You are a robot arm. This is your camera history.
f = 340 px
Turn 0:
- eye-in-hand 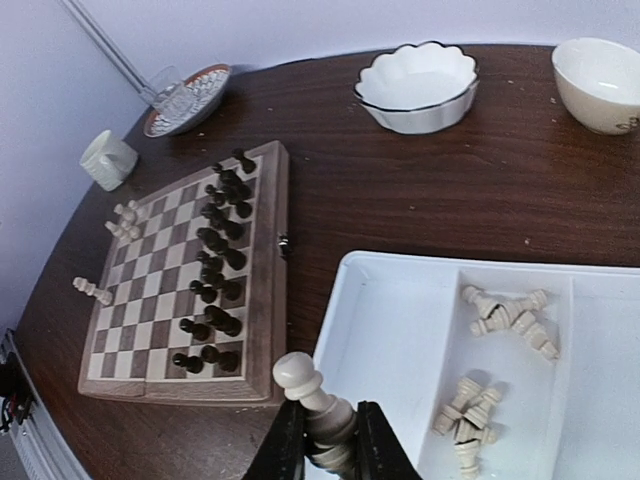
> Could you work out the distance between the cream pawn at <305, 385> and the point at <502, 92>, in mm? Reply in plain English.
That's roughly 386 millimetres.
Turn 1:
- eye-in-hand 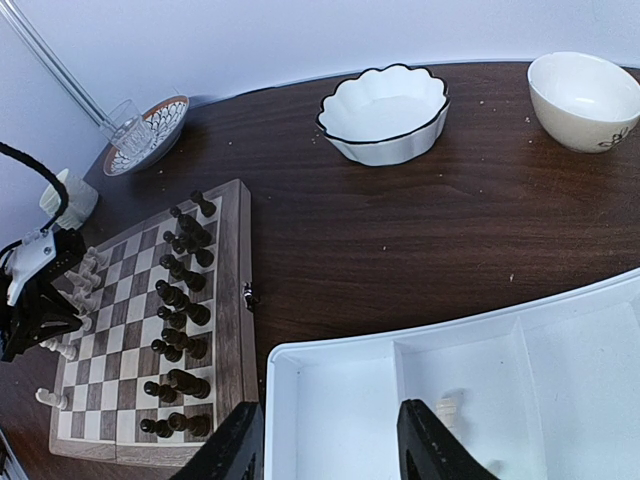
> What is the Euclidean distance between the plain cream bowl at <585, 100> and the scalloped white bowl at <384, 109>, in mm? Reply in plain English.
229 millimetres or so.
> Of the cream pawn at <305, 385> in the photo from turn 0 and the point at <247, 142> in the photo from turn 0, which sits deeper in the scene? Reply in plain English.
The more distant is the point at <247, 142> in the photo from turn 0.
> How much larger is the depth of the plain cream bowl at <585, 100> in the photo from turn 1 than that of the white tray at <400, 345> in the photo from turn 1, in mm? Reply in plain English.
Around 50 millimetres deeper.
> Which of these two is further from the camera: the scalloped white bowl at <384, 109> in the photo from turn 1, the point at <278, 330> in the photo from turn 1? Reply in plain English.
That's the scalloped white bowl at <384, 109> in the photo from turn 1.
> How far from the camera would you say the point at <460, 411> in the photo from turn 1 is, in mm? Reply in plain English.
187 millimetres, roughly.
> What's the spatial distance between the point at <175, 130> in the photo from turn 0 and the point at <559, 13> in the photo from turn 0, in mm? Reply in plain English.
approx 631 millimetres
